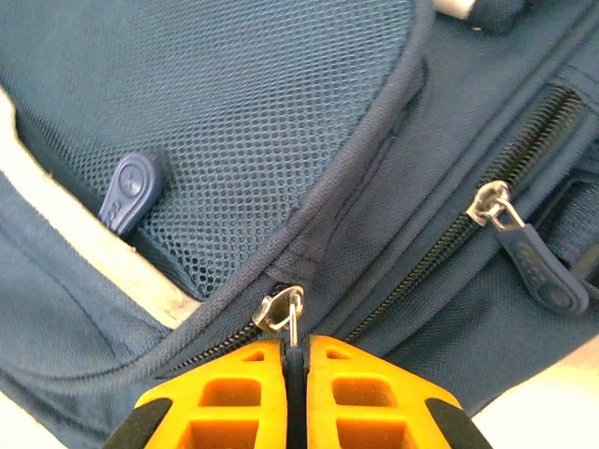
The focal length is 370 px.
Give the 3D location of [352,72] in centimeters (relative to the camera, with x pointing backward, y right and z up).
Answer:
(-8.6, 1.3, 3.5)

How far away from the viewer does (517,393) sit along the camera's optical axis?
142 millimetres

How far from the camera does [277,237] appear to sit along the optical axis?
0.081 metres

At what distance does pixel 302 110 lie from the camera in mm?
87

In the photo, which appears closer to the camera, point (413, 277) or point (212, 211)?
point (212, 211)

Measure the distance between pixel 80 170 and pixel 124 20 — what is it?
0.167 ft

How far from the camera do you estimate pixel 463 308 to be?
0.116m

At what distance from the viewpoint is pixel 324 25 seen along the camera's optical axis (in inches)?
3.57

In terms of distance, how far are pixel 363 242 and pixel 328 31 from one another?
0.054 m

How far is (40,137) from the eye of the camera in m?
0.118

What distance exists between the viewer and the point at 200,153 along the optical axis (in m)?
0.090

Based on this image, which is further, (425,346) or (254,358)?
(425,346)

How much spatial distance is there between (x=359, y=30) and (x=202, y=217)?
58 millimetres

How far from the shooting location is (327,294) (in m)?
0.101

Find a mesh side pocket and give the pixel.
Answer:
[262,140]

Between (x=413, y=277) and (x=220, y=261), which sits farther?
(x=413, y=277)

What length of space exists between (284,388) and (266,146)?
0.171 ft

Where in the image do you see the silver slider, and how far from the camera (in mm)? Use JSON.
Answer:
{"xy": [281, 309], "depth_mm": 84}

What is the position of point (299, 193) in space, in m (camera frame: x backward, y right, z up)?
(-0.083, 0.000, 0.007)
